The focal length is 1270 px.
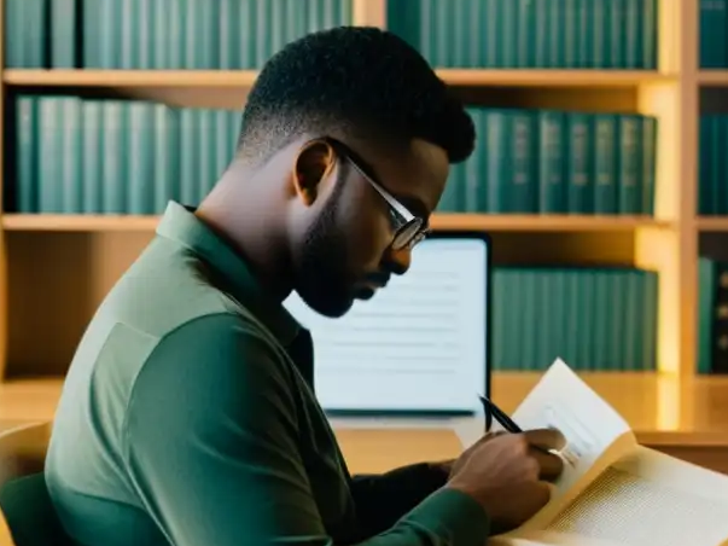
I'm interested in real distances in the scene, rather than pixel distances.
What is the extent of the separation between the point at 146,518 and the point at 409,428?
3.64 ft

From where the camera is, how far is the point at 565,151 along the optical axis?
2.61m

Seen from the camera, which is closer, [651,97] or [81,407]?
[81,407]

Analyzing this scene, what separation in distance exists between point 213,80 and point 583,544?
1.58 m

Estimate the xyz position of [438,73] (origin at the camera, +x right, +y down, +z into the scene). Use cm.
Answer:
(15, -40, 255)

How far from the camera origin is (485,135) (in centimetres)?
260

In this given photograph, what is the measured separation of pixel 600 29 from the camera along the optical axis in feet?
8.59

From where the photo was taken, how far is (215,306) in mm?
1062

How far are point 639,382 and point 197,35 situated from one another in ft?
3.70

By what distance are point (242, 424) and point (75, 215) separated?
163cm

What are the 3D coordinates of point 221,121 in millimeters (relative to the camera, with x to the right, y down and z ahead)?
(-290, -308, 2563)

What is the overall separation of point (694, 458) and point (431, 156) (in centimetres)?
102

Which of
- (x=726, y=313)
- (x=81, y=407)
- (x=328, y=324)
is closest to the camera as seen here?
(x=81, y=407)

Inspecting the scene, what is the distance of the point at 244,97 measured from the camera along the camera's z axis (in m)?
2.79

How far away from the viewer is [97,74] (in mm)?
2504

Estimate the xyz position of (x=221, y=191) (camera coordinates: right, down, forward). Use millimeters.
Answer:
(-142, -81, 1261)

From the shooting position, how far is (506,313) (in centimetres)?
263

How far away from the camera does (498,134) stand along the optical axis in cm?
260

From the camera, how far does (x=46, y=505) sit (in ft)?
3.91

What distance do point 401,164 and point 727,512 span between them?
0.44m

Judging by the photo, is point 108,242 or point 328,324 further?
point 108,242

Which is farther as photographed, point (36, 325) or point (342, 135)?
point (36, 325)

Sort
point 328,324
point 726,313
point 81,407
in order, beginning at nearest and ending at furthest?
1. point 81,407
2. point 328,324
3. point 726,313
